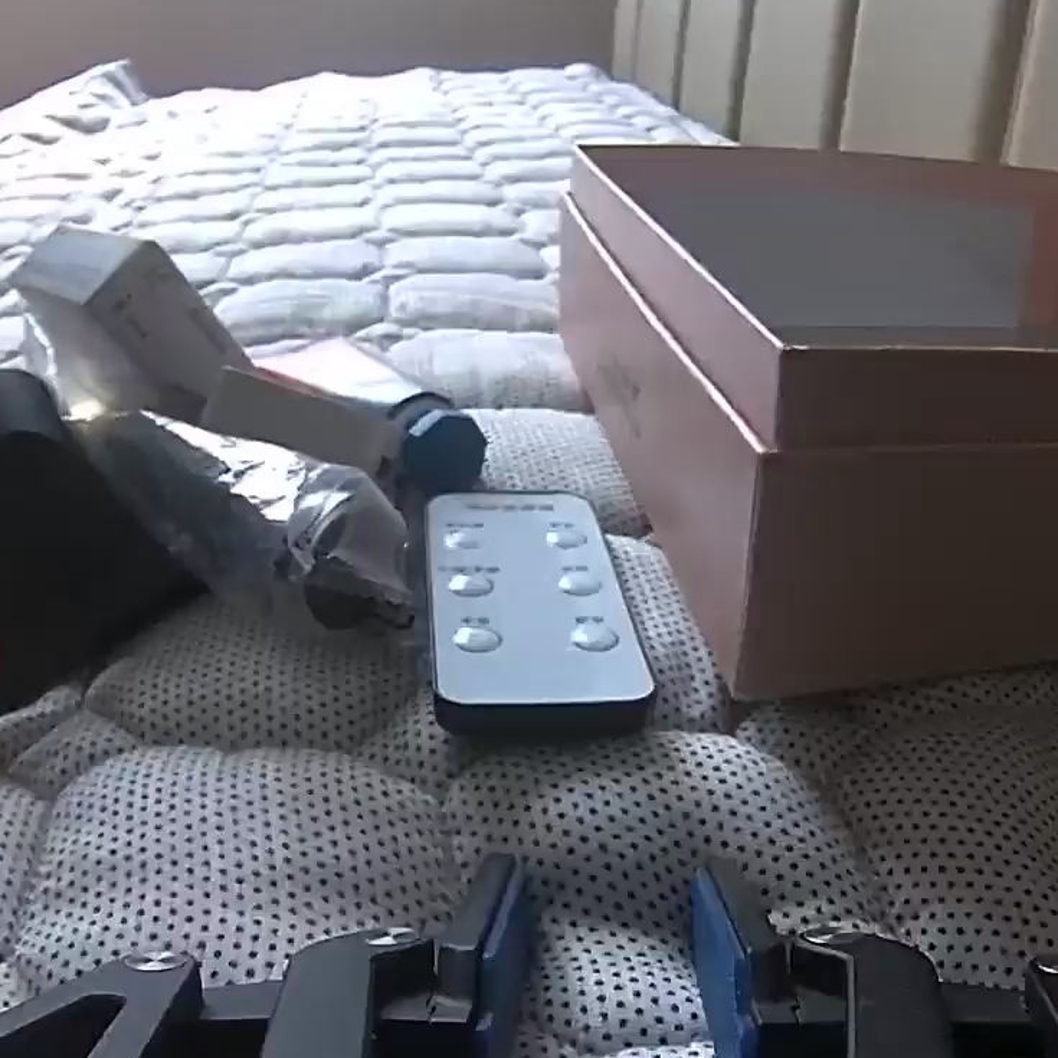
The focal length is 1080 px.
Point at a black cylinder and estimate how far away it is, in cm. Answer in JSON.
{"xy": [38, 534], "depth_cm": 20.6}
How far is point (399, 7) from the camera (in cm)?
186.6
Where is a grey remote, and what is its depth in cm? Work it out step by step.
Position in the image: (529, 605)
Opposite edges: (427, 628), (625, 600)
Size in pixels = √((625 − 427)² + (628 − 600)²) = 200 px
Actual size ≈ 4.0 cm
Depth = focal length × actual size ÷ size in pixels = 1080 × 4.0 ÷ 200 = 21.6 cm
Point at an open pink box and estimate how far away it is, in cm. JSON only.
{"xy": [1031, 488], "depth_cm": 18.9}
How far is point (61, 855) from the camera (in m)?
0.16
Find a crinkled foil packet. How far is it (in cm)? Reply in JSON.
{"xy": [267, 504], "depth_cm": 19.5}
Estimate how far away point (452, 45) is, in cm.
192.6
